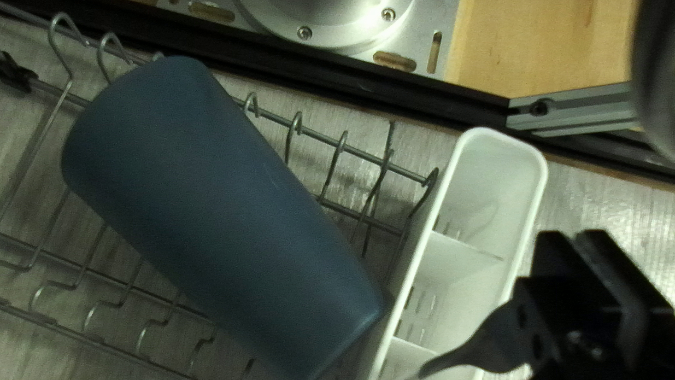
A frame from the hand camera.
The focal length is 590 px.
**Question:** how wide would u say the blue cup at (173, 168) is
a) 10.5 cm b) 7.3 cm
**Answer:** b)

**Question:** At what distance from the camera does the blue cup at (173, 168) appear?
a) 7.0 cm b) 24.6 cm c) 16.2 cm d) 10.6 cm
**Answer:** b)

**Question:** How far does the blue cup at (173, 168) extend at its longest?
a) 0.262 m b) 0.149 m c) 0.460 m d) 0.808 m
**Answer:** b)

